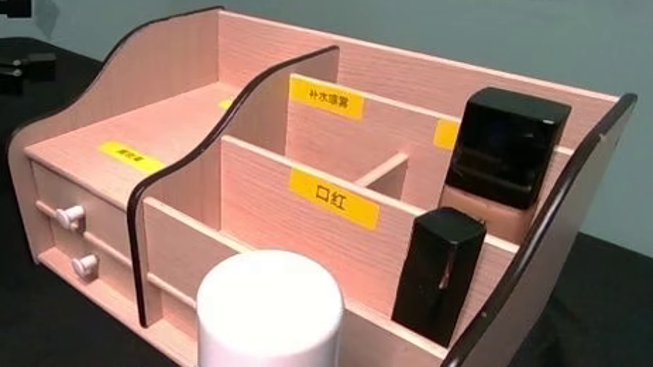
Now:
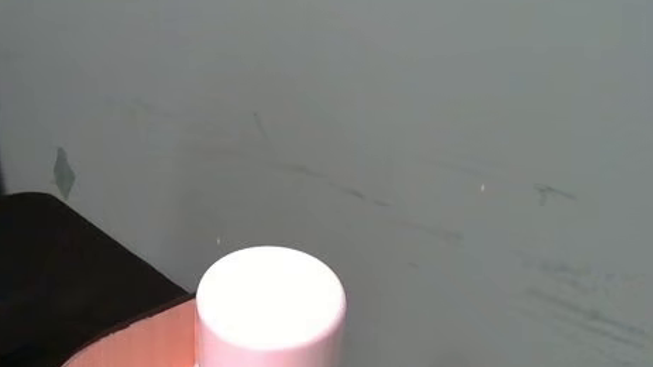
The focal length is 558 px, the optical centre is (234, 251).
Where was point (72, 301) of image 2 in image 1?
hidden
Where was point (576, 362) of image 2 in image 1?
[521, 31]
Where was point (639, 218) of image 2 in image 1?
out of view
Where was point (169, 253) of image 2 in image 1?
hidden
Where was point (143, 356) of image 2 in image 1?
[180, 54]
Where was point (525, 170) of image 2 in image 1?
out of view
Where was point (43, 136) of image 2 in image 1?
out of view
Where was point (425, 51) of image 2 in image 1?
out of view
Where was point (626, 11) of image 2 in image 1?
out of view
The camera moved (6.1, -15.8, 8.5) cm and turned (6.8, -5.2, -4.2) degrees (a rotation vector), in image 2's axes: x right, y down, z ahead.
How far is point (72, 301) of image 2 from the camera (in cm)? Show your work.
In image 1: hidden, so can't triangulate
Estimated depth: about 57.9 cm
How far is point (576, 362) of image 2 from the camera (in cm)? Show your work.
In image 1: (521, 31)
Lens distortion: small
With the camera's turn undone = (521, 31) rotated by (-6.8, 5.2, 4.2) degrees = (589, 118)
Disparity in y = 118 - 362 = -244 px
Pixels from centre = 118 - 251 = -133 px
Depth = (focal length * move down - pixels from centre * move ahead) / disparity = (558 * (-15.8) - (-133) * 8.5) / (-244) = (-8816.4 - (-1130.5)) / (-244) = -7685.9 / (-244) = 31.5 cm
